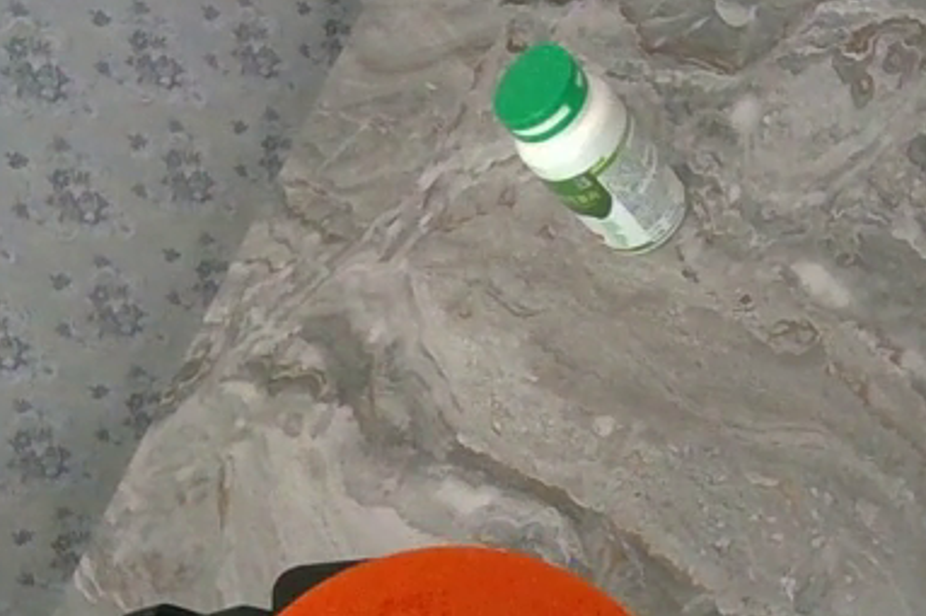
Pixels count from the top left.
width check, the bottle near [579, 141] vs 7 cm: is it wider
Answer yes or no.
no

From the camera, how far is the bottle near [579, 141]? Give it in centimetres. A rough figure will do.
~40 cm

